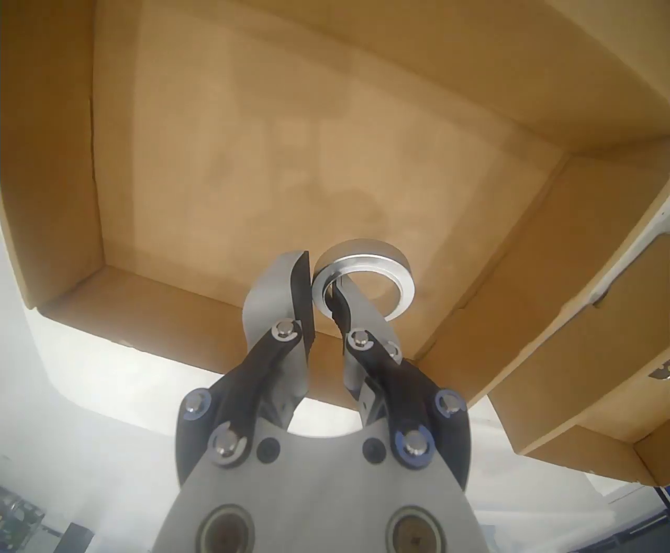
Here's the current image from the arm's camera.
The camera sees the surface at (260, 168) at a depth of 17cm.
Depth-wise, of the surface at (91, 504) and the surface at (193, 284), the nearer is the surface at (193, 284).
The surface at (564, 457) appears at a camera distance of 23cm.
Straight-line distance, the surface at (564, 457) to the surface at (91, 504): 242cm.
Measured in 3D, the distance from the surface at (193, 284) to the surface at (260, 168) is 12cm.
